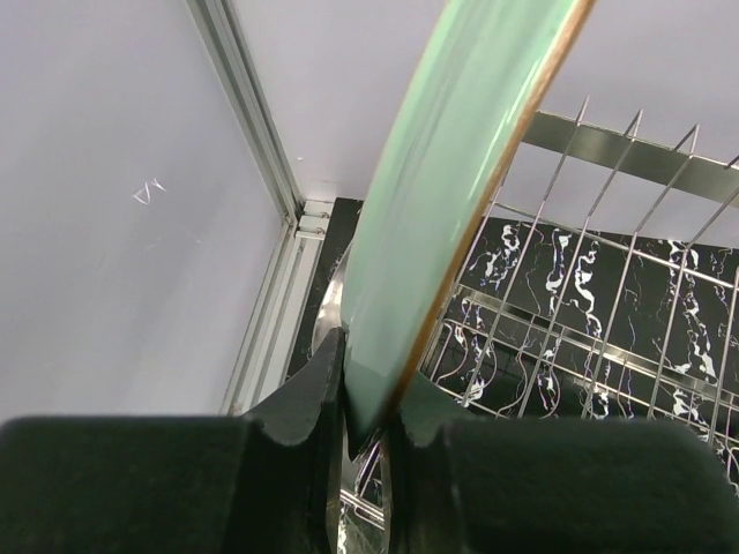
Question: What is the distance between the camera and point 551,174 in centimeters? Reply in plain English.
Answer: Close to 57.3 centimetres.

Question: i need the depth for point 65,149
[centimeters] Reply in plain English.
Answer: About 30.3 centimetres.

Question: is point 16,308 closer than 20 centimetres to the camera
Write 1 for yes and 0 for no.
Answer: 0

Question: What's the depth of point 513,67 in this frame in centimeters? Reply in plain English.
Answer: 6.4 centimetres, roughly.

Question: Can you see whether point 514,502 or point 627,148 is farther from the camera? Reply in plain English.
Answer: point 627,148

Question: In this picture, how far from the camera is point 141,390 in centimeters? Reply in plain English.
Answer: That's 43.8 centimetres.

